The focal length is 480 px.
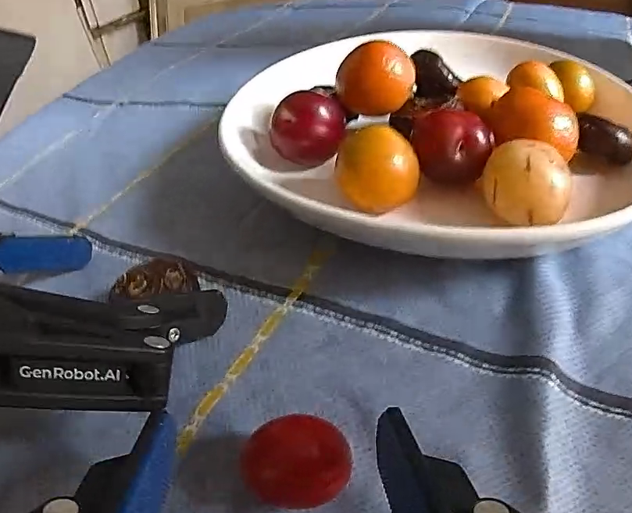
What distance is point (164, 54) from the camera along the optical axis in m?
0.559

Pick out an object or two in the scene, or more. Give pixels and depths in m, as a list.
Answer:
- small red fruit (298, 461): 0.121 m
- white oval plate (432, 241): 0.167 m

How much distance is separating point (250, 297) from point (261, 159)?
0.271 feet

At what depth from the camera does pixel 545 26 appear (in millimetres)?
468

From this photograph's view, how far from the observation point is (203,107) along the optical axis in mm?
389

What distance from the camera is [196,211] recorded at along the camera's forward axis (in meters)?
0.266

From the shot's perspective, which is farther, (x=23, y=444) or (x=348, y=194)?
(x=348, y=194)

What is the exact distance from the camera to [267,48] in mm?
501

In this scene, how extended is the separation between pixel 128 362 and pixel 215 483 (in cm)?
5.3

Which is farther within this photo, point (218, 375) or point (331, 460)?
point (218, 375)

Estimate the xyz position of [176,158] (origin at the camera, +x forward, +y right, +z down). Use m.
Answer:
(0.323, -0.097, -0.070)

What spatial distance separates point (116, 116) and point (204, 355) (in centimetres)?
32.4

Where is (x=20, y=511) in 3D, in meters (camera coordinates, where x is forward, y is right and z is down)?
(0.134, -0.108, 0.092)

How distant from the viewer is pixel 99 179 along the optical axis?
32.3cm

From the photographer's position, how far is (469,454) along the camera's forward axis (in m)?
0.138

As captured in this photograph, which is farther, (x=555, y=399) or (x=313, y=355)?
(x=313, y=355)

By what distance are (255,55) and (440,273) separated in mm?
379

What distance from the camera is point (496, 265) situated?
19.9cm
